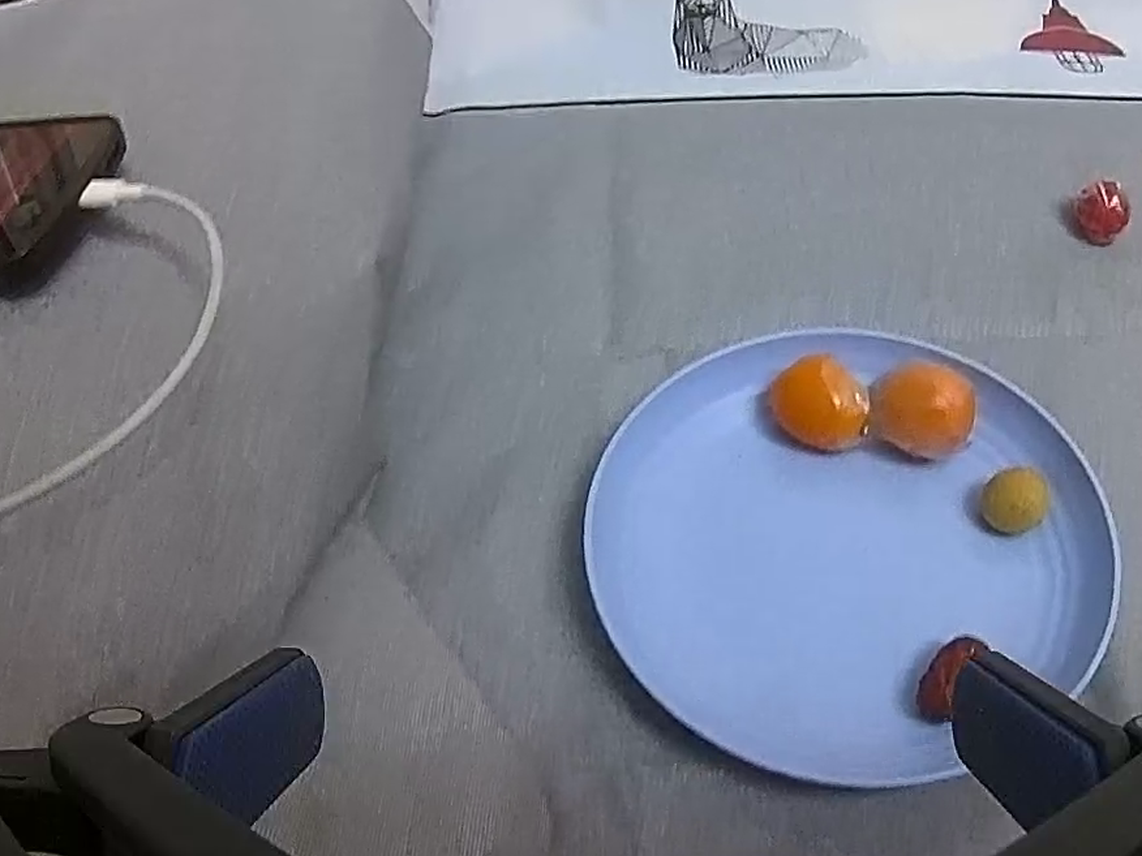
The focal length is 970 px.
The orange at [922, 409]: how wide?
[A] 73 millimetres [B] 42 millimetres
[B]
Estimate depth: the yellow-green round fruit at [1016, 498].
[A] 236 millimetres [B] 157 millimetres [C] 355 millimetres [D] 534 millimetres
[C]
How far off is the blue plate from whoever took this picture?
[A] 354 millimetres [B] 512 millimetres [C] 742 millimetres
[A]
What's the distance to the orange at [922, 409] from the camera position?
[A] 372 millimetres [B] 673 millimetres [C] 206 millimetres
[A]
